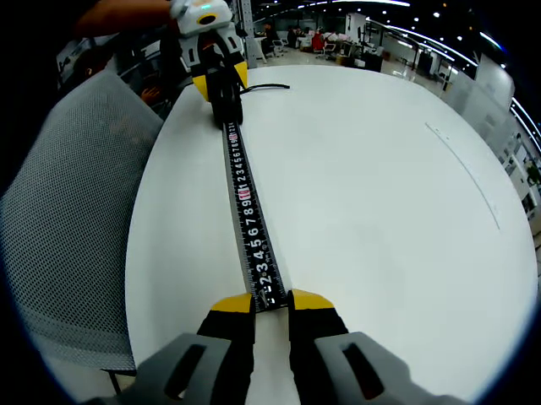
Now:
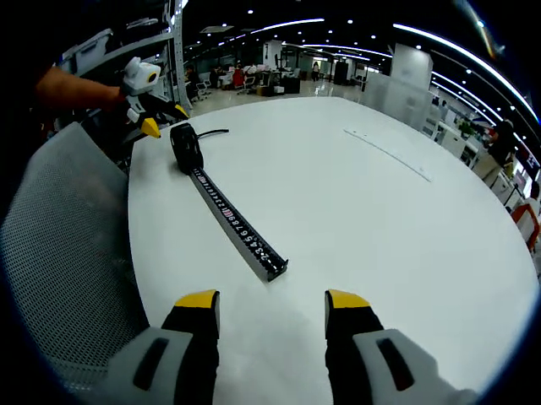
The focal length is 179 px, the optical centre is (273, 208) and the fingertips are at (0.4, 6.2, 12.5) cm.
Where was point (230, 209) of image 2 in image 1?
[249, 188]
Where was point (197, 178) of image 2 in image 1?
[227, 135]
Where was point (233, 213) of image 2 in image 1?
[251, 196]
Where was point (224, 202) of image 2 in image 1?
[246, 175]
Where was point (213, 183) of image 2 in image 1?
[243, 146]
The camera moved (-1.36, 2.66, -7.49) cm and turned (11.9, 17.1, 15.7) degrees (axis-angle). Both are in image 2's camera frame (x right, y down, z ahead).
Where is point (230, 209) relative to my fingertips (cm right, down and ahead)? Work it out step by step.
In image 1: (249, 188)
Lens distortion: small
Without the rotation = (249, 188) rotated by (-11.9, -17.1, -15.7) degrees = (191, 241)
Disparity in x = 191 - 230 = -39 px
Pixels from centre = 191 - 273 = -82 px
Depth = (focal length * move right - pixels from centre * move ahead) / disparity = (179 * (-1.36) - (-82) * (-7.49)) / (-39) = (-243.44 - 614.18) / (-39) = -857.62 / (-39) = 22.0 cm
Right of the camera = (x - centre x) * depth / focal length = (230 - 273) * 22.0 / 179 = -5.3 cm
Down from the camera = (y - centre y) * depth / focal length = (209 - 208) * 22.0 / 179 = 0.1 cm
Offset = (right, down, depth) - fingertips = (-5.3, 0.1, 22.0) - (0.4, 6.2, 12.5) = (-5.7, -6.1, 9.5) cm
Between the fingers? no
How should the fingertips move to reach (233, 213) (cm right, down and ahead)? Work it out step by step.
In image 1: (251, 196)
Lens distortion: small
Without the rotation = (251, 196) rotated by (-11.9, -17.1, -15.7) degrees = (195, 249)
Disparity in x = 195 - 233 = -38 px
Pixels from centre = 195 - 273 = -78 px
Depth = (focal length * move right - pixels from centre * move ahead) / disparity = (179 * (-1.36) - (-78) * (-7.49)) / (-38) = (-243.44 - 584.22) / (-38) = -827.66 / (-38) = 21.8 cm
Right of the camera = (x - centre x) * depth / focal length = (233 - 273) * 21.8 / 179 = -4.9 cm
Down from the camera = (y - centre y) * depth / focal length = (213 - 208) * 21.8 / 179 = 0.6 cm
Offset = (right, down, depth) - fingertips = (-4.9, 0.6, 21.8) - (0.4, 6.2, 12.5) = (-5.3, -5.6, 9.3) cm
Between the fingers? no
